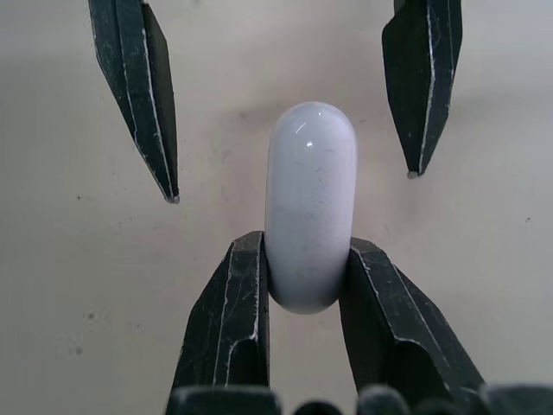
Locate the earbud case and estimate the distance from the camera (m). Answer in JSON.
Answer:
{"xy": [311, 190], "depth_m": 0.074}

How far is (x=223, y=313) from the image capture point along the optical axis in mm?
64

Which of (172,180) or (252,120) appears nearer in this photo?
(172,180)

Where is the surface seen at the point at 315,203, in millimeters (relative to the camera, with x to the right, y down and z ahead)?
(8, -1, 74)

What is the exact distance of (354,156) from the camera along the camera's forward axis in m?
0.08

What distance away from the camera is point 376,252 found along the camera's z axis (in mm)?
80

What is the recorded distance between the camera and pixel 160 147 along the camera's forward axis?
9.3cm

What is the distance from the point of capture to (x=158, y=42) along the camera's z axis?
96 millimetres

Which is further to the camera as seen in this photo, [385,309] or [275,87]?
[275,87]

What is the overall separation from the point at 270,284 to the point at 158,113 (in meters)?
0.06

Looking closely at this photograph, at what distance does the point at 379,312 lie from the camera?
0.06 metres

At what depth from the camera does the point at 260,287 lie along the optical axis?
69mm

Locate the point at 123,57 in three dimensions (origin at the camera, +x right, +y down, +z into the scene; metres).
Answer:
(-0.041, -0.040, 0.089)

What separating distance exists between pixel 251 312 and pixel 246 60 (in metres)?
0.15

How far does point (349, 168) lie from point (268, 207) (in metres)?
0.02

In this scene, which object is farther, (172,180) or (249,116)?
(249,116)

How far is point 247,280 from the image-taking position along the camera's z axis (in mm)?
70

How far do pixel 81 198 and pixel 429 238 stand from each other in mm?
161
